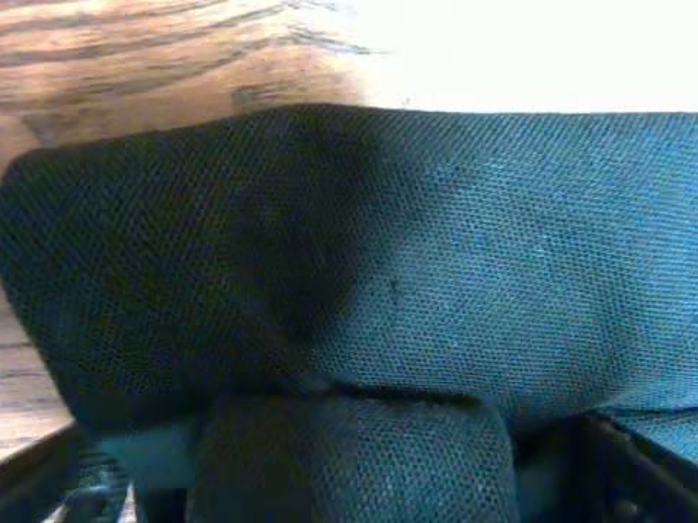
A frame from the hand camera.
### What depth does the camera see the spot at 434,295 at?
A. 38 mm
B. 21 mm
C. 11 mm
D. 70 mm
D

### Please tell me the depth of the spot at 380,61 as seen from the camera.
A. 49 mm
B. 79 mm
B

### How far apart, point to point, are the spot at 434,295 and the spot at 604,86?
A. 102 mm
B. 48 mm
B

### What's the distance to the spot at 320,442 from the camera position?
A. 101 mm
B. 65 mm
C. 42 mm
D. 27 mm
B

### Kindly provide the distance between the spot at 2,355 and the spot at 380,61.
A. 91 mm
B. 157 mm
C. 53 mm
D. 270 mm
A

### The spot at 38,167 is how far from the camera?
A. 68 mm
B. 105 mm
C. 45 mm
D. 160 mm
A

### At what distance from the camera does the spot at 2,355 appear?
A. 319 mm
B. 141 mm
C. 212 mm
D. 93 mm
D

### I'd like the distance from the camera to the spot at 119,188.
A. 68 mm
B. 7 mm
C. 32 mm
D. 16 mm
A

